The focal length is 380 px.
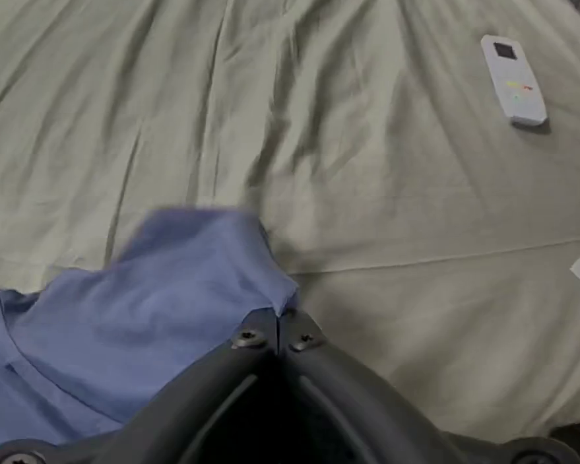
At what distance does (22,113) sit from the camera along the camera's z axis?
1.026ft

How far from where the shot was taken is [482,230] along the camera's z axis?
273 mm

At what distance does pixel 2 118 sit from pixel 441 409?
47.0 centimetres

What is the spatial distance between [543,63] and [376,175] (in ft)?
1.027

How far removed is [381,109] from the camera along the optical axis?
1.068 ft

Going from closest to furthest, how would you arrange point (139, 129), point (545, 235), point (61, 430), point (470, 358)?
point (61, 430) → point (470, 358) → point (545, 235) → point (139, 129)

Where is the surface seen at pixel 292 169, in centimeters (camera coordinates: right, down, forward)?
(0.2, -4.9, 29.4)

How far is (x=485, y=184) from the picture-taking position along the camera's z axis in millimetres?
292

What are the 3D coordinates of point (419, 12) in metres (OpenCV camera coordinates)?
(0.173, -0.277, 0.409)

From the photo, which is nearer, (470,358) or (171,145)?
(470,358)

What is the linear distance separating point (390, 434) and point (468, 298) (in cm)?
21.7

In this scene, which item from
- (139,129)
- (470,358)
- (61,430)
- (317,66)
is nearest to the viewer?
(61,430)

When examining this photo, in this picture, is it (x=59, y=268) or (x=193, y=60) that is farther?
(x=193, y=60)

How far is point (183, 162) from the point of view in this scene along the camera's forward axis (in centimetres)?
29.4

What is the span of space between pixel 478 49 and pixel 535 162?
17.1 cm

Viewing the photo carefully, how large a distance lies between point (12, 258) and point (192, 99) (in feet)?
0.702

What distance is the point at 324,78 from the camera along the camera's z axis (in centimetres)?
34.2

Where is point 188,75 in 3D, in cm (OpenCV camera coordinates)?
(-10.3, -15.4, 34.2)

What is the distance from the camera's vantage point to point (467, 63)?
364mm

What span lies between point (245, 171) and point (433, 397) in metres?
0.213

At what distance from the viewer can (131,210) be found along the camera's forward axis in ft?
0.894

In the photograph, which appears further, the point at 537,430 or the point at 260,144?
the point at 260,144

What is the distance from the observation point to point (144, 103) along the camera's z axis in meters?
0.323
